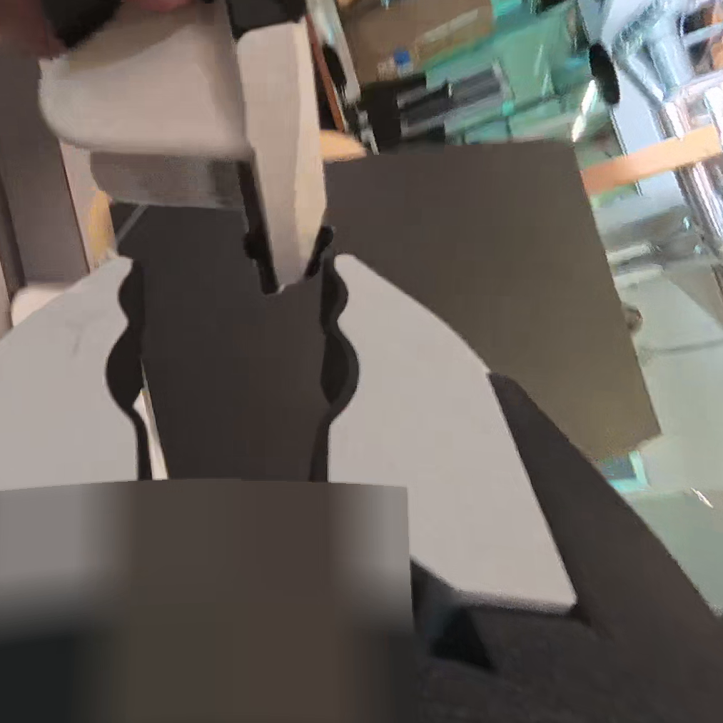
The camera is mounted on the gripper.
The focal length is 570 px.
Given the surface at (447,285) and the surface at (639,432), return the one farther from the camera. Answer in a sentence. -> It would be the surface at (639,432).
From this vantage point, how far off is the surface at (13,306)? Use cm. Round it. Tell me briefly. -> 44 centimetres.
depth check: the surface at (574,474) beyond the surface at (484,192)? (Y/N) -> N
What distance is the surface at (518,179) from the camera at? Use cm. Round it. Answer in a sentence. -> That's 54 centimetres.
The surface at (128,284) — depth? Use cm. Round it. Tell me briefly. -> Roughly 11 centimetres from the viewpoint.
